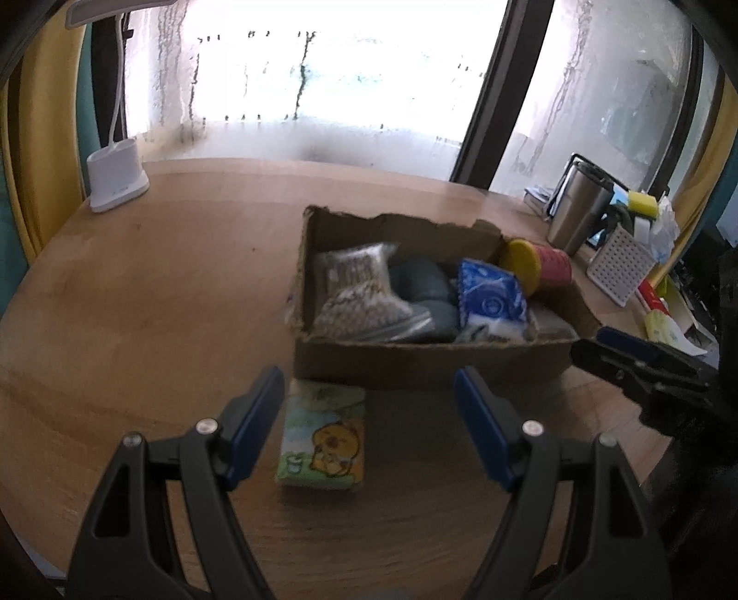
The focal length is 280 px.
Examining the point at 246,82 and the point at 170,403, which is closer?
the point at 170,403

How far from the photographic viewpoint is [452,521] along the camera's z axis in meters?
0.135

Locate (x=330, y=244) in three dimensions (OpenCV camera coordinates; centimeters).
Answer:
(-3.1, -4.5, 23.0)

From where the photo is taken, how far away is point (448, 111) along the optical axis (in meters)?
0.472

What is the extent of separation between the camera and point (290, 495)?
132 millimetres

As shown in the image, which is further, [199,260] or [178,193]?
[178,193]

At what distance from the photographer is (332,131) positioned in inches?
18.73

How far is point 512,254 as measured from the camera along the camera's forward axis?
0.800 feet

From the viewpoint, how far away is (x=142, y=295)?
196 mm

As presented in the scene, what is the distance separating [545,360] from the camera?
0.609 ft

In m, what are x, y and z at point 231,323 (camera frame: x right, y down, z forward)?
(-0.107, 0.019, 0.204)

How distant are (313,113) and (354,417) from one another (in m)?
0.513

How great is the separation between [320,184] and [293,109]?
195mm

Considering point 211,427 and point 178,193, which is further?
point 178,193

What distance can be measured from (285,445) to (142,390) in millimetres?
116

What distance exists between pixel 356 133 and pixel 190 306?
452mm

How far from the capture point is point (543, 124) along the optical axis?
1.501 ft

